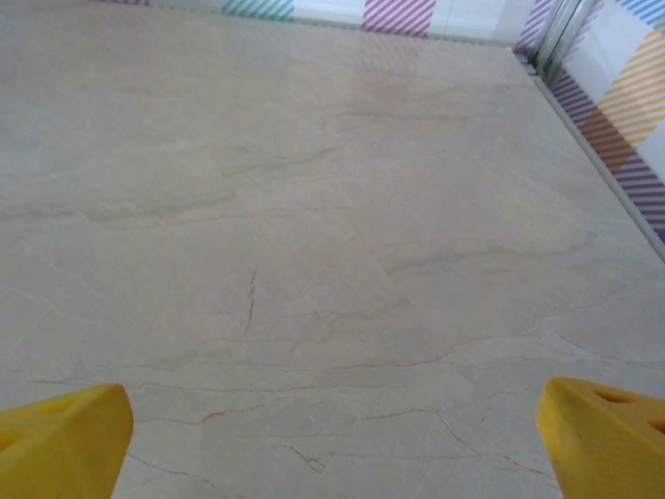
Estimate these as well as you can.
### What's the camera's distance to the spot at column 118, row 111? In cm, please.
Around 33.0 centimetres.

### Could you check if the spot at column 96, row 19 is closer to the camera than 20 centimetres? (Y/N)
N

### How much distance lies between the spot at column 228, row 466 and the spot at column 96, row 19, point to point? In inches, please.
The distance is about 18.5 inches.

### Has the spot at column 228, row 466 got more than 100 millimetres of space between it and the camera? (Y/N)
Y

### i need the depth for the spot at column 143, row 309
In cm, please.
22.0 centimetres.

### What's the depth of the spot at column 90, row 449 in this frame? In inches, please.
3.2 inches, roughly.

